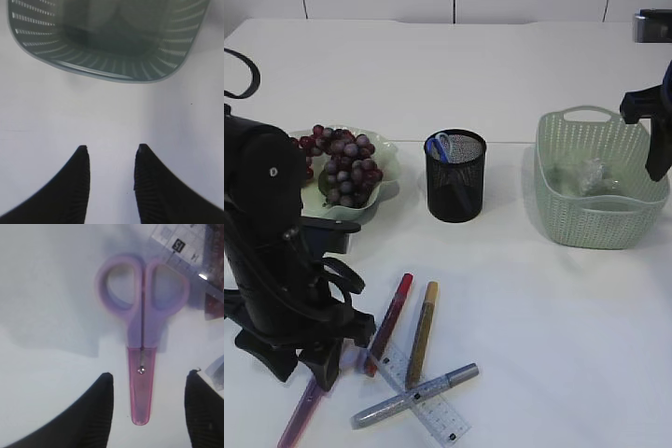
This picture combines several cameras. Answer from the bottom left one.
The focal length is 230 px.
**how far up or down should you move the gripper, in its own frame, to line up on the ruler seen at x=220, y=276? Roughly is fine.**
I'd say 0.06 meters up.

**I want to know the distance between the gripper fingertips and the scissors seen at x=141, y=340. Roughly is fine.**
Close to 0.03 meters.

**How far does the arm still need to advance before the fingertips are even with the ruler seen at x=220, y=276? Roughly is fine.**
0.02 meters.

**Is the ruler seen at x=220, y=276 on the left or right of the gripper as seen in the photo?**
Right.

